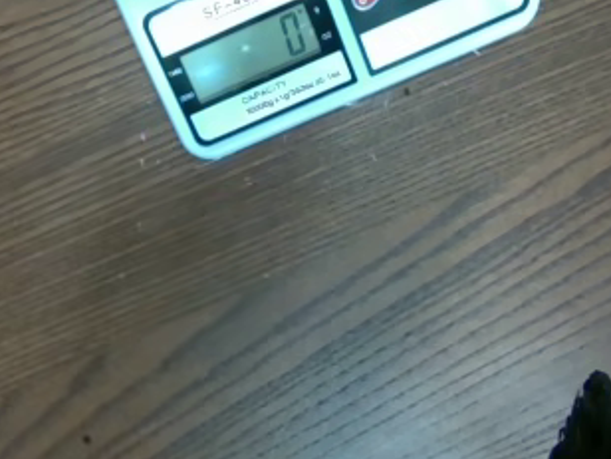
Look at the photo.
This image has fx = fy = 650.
<question>Does pixel (518,318) or pixel (598,450) sit farther from the camera?</question>
<answer>pixel (518,318)</answer>
<question>In the actual world, pixel (598,450) is how far from pixel (114,205) in inches?</question>
<answer>8.7</answer>
<question>How far does pixel (114,205) lie from the point of view of this shot in inches?</question>
<answer>10.8</answer>
<question>distance from pixel (133,271) to pixel (518,318) in inches?</question>
<answer>6.8</answer>
<question>Pixel (171,235) — depth in inches?</question>
<answer>11.0</answer>
<question>Report the depth value at pixel (330,84). Use inches.</question>
<answer>10.0</answer>
